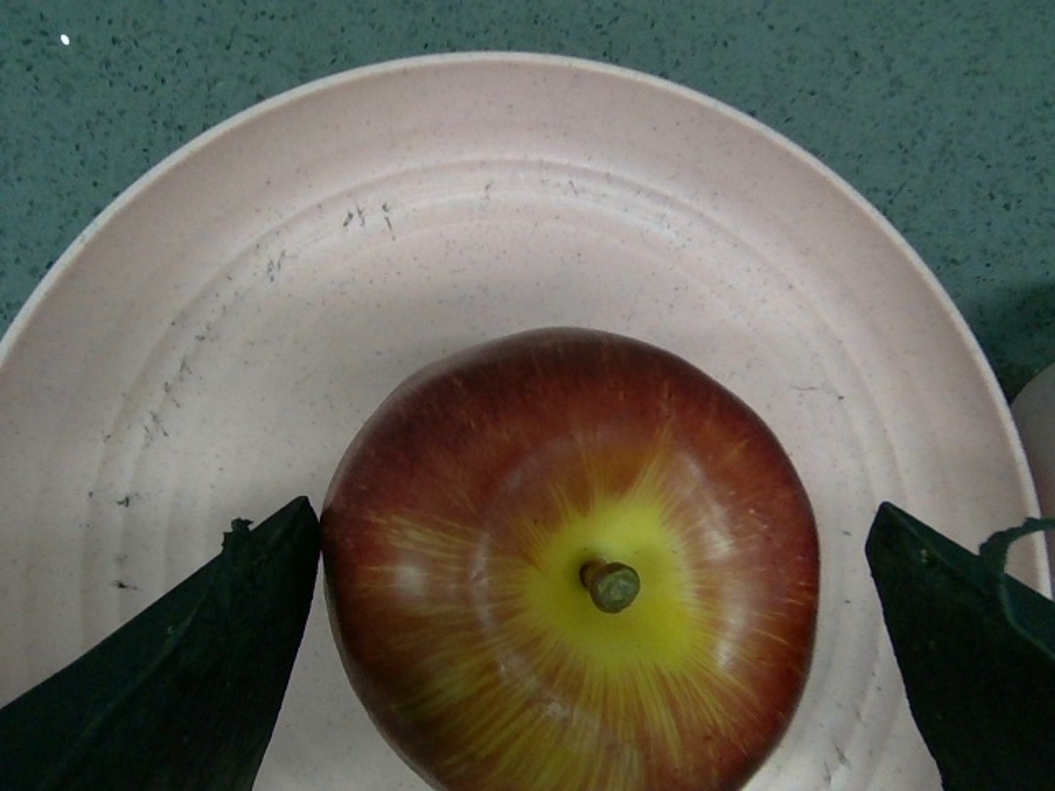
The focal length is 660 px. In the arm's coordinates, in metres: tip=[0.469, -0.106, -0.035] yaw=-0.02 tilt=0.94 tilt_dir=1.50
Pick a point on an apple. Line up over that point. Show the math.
Apple: at (569, 610)
Going straight down, the gripper lands at: (592, 524)
Gap right in the image: about -0.006 m
Gap up in the image: about -0.014 m
Image right, in the arm's axes = (cos(yaw), sin(yaw)) = (cos(-0.02), sin(-0.02)) = (1.000, -0.020)
Image up, in the arm's axes = (-sin(yaw), cos(yaw)) = (0.020, 1.000)
Move = gap right * image right + gap up * image up = -0.006 * (1.000, -0.020) + (-0.014) * (0.020, 1.000) = (-0.006, -0.014) m
Target = tip + move = (0.469, -0.106) + (-0.006, -0.014) = (0.463, -0.120) m
Distance to move = sqrt((-0.006)^2 + (-0.014)^2) = 0.015 m
Already lined up (within 0.02 m)? 0.015 < 0.02, so yes
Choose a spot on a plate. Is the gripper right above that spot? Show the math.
Plate: at (495, 198)
Going straight down, the gripper lands at: (592, 524)
Gap right in the image: about -0.017 m
Gap up in the image: about 0.090 m
Image right, in the arm's axes = (cos(yaw), sin(yaw)) = (cos(-0.02), sin(-0.02)) = (1.000, -0.020)
Image up, in the arm's axes = (-sin(yaw), cos(yaw)) = (0.020, 1.000)
Move = gap right * image right + gap up * image up = -0.017 * (1.000, -0.020) + 0.090 * (0.020, 1.000) = (-0.015, 0.090) m
Target = tip + move = (0.469, -0.106) + (-0.015, 0.090) = (0.454, -0.016) m
Distance to move = sqrt((-0.015)^2 + 0.090^2) = 0.091 m
Lined up (within 0.02 m)? 0.091 >= 0.02, so no
